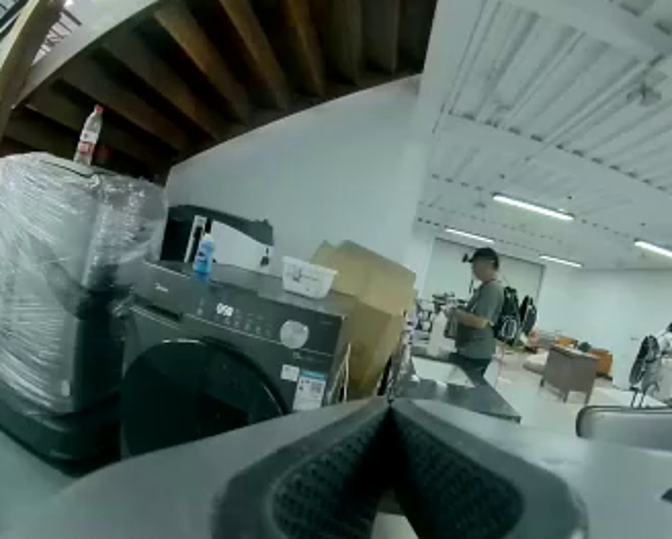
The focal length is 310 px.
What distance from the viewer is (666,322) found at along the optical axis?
3.227 metres

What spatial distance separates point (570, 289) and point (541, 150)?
3953mm

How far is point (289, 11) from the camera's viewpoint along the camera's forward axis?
3.974 ft

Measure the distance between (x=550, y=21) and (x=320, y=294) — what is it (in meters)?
1.960

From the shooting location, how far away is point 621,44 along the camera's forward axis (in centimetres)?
91.2

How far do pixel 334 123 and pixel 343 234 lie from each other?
2.692 ft

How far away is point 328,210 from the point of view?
217.9 centimetres

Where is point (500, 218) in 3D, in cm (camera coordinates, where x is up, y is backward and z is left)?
(87.2, -477.5, -281.4)

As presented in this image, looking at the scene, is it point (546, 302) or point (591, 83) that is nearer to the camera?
point (591, 83)

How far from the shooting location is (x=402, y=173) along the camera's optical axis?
7.202 ft

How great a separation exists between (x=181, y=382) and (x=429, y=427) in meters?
0.812

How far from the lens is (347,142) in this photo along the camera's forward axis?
2.142 m

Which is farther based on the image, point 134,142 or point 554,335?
point 554,335

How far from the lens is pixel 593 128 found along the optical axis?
1.913 m

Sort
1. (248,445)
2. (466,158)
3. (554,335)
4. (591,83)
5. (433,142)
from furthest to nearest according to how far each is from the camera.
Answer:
1. (554,335)
2. (466,158)
3. (433,142)
4. (591,83)
5. (248,445)

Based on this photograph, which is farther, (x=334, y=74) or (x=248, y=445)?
(x=334, y=74)

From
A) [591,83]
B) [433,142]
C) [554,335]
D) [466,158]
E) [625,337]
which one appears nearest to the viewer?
[591,83]

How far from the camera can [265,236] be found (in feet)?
6.185

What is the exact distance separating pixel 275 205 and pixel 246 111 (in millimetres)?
689

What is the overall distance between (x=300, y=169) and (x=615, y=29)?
82.09 inches

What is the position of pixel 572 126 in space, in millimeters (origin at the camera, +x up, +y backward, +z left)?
(1234, -2023, -2002)

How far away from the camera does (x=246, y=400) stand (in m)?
0.707

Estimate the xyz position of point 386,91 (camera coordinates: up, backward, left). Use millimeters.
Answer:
(1350, -2099, -352)
